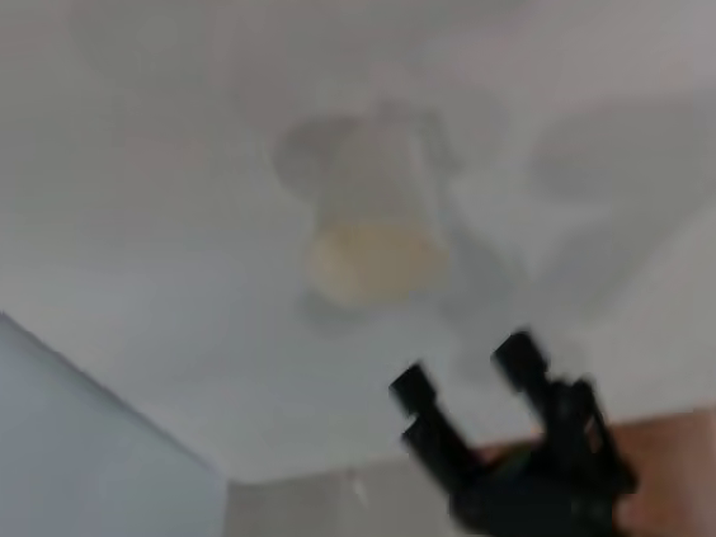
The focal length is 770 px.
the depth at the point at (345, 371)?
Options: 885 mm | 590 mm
590 mm
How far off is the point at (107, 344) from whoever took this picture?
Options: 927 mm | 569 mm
569 mm
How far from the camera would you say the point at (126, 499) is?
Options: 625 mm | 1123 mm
625 mm
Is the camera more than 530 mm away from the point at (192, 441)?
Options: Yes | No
Yes
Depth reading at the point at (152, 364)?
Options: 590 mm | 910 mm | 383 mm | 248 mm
590 mm
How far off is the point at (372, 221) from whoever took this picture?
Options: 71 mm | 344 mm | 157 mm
344 mm
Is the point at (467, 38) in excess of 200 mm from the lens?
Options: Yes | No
Yes
